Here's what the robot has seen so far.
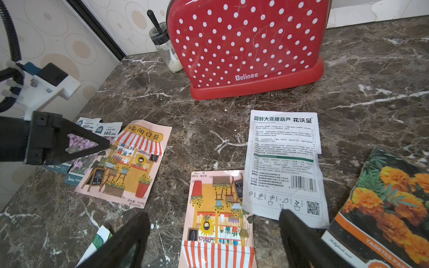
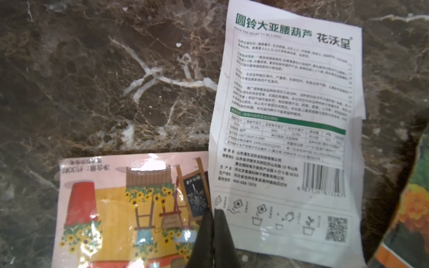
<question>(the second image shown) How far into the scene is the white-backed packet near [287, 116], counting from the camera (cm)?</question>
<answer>The white-backed packet near [287, 116] sits about 11.2 cm away.</answer>
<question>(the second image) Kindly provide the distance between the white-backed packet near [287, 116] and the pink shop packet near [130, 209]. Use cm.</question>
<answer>That's roughly 12.6 cm.</answer>
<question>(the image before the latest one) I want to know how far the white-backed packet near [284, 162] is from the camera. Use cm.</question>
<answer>23.8 cm, roughly.</answer>
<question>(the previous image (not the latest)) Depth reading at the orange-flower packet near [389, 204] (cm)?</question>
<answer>About 17.8 cm from the camera.</answer>
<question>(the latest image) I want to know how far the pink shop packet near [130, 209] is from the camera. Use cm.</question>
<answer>Depth: 10.0 cm.</answer>
